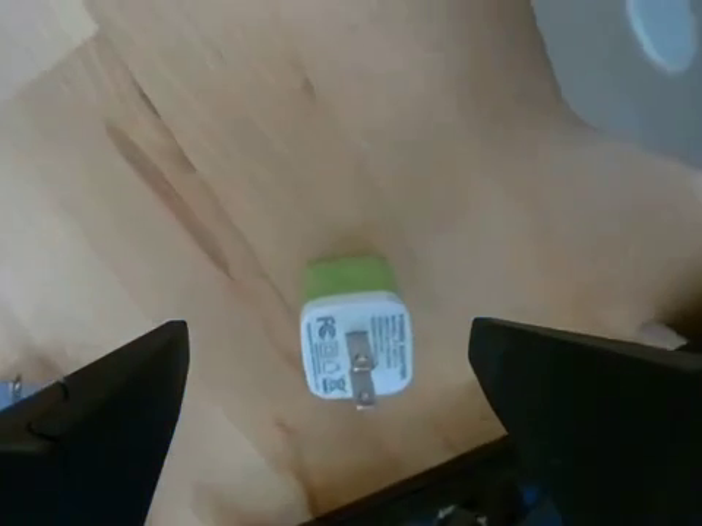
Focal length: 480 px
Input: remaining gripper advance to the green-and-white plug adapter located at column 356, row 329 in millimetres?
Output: Approx. 25 millimetres
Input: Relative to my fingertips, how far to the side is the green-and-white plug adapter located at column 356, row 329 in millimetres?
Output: Right 8 millimetres
